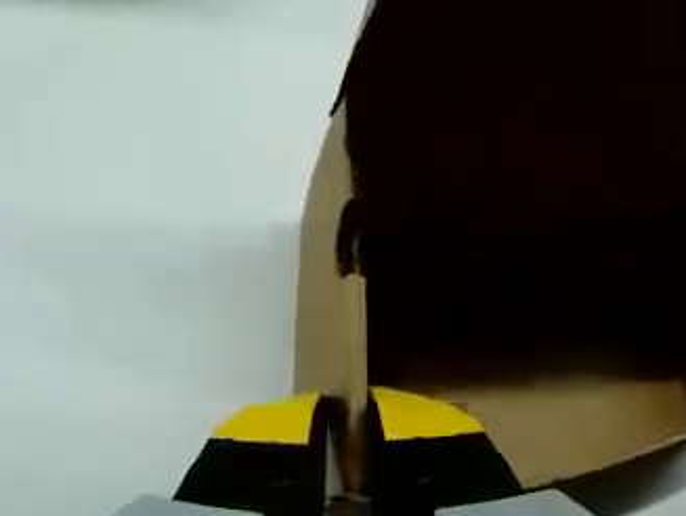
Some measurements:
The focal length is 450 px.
Q: How far does pixel (208, 89) lie from the point of view of this shot? Round it.
A: Somewhere near 29cm.
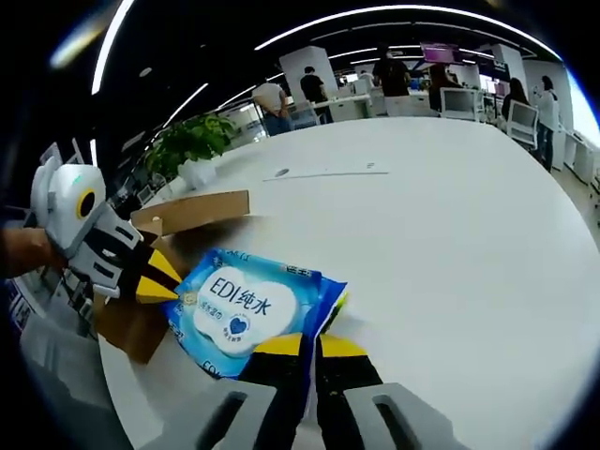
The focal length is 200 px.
Q: How far does pixel (408, 167) lie from the point of view of this shot? Round it.
A: Somewhere near 31cm.
